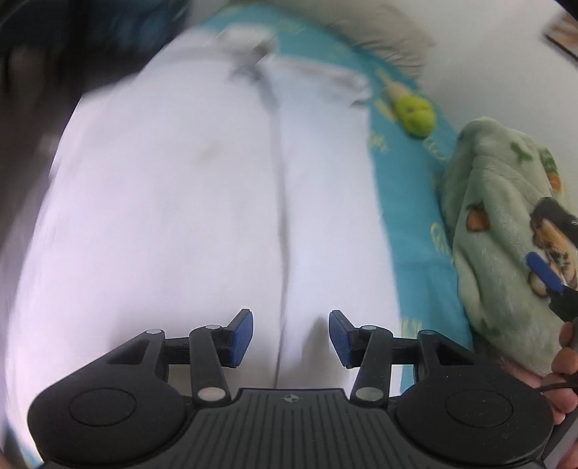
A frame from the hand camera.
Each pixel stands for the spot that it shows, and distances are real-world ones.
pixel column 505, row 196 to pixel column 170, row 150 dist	400 mm
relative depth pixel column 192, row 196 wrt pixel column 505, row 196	-105 mm
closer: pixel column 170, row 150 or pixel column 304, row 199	pixel column 170, row 150
